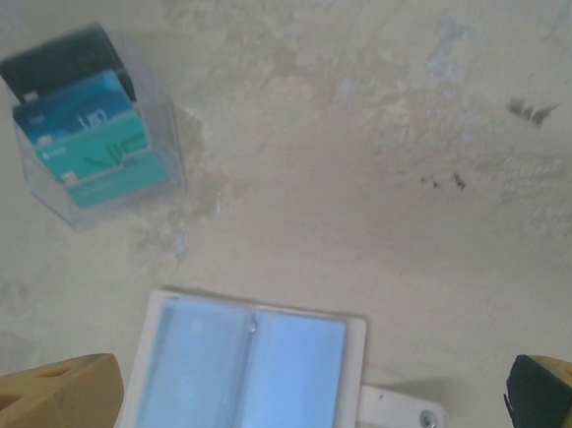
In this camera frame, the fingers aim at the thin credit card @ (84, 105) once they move up.
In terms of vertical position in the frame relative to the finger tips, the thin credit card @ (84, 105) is further up.
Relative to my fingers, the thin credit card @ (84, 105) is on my left.
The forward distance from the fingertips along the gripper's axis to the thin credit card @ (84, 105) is 23.4 centimetres.
